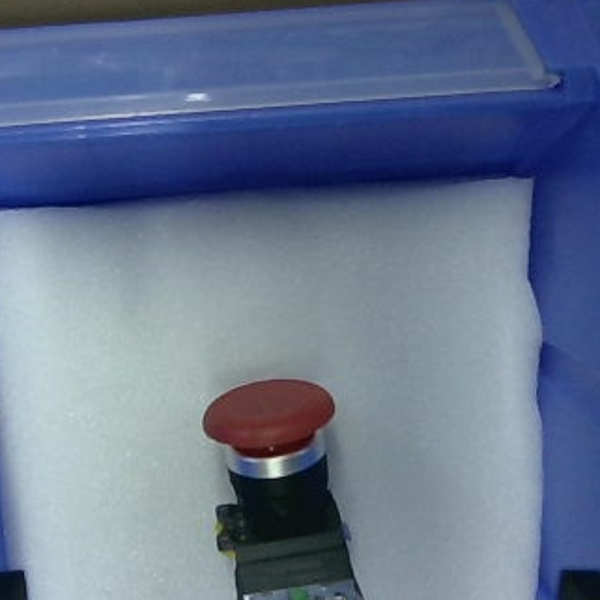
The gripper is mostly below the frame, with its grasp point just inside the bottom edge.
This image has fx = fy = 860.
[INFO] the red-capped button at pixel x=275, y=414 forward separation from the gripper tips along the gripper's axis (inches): 3.5
